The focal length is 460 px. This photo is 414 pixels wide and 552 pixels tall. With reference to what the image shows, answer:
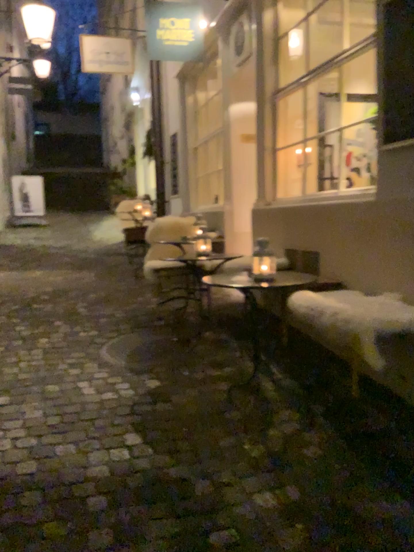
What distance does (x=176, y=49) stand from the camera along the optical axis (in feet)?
14.9

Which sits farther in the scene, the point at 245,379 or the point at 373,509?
the point at 245,379

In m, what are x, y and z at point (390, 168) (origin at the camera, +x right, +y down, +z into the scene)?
(0.98, -0.54, 2.47)

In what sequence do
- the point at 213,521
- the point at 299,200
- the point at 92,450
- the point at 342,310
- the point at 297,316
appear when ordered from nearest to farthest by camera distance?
the point at 213,521
the point at 92,450
the point at 342,310
the point at 297,316
the point at 299,200

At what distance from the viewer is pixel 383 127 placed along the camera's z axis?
2490 millimetres

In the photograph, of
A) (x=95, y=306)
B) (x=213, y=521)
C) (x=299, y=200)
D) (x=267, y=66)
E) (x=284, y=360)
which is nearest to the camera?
(x=213, y=521)

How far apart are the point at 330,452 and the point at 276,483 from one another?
0.33 m

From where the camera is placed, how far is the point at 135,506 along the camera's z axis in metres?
1.80

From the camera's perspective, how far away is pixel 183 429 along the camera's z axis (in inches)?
93.5

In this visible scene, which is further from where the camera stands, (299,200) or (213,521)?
(299,200)

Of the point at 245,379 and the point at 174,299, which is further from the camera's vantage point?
the point at 174,299

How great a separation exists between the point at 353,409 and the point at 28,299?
3.29 m

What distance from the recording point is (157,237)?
4496 mm

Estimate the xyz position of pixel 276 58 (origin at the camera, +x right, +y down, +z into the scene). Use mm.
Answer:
(628, -1903, 4164)

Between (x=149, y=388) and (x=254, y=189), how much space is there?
2330 millimetres

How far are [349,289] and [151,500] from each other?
1.73 meters

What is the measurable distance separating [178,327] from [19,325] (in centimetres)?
131

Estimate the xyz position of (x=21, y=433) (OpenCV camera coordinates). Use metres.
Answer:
(-0.90, 0.80, 2.27)

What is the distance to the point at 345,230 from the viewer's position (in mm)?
2934

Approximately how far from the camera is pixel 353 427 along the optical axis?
7.60 ft

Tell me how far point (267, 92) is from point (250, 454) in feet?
10.6

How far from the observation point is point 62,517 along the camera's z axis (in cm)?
172

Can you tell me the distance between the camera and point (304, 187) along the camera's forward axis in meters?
3.90
